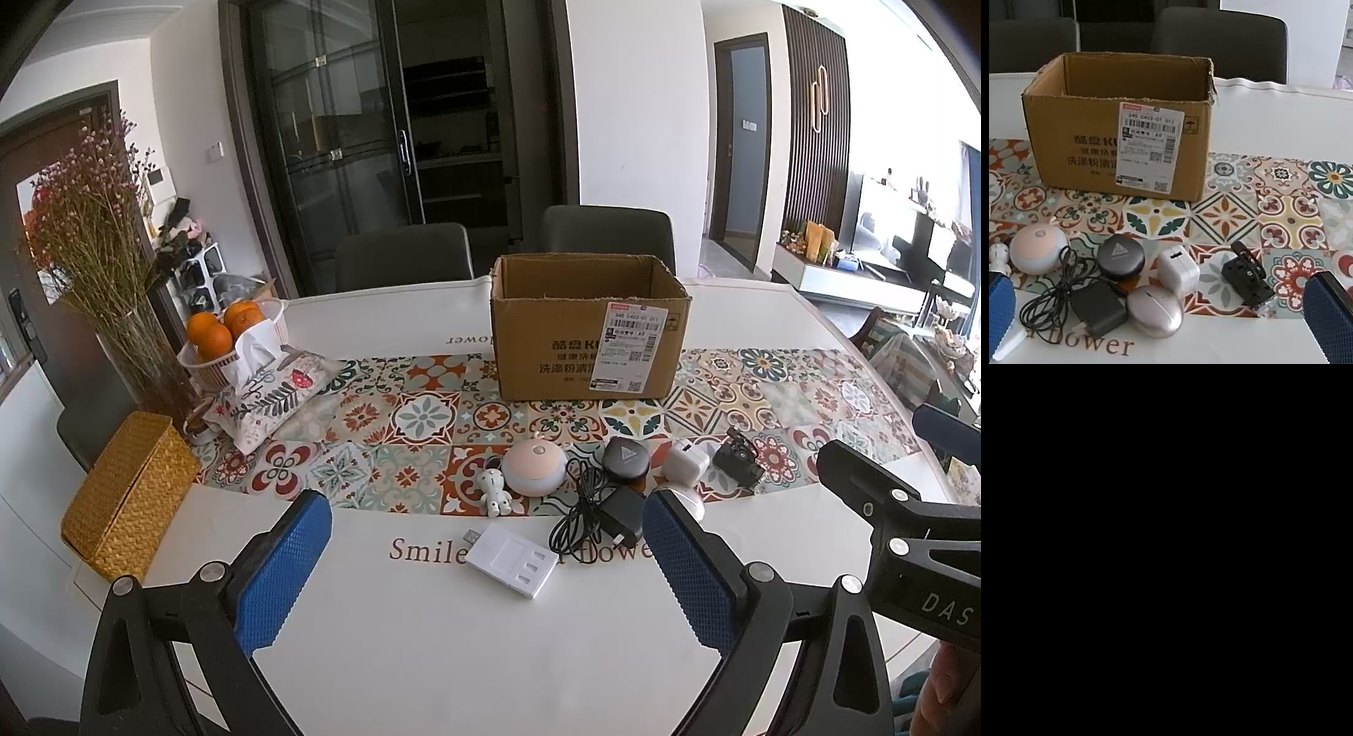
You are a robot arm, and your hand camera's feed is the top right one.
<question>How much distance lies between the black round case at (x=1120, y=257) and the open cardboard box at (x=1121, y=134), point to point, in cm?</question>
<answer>14.5cm.</answer>
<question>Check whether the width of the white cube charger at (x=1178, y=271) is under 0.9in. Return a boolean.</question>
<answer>False</answer>
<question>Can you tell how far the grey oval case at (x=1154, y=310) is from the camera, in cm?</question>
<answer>33.0cm.</answer>
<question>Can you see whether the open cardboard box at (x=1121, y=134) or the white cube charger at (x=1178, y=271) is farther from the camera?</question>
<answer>The open cardboard box.</answer>
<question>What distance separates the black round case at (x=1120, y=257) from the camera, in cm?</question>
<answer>38.3cm.</answer>
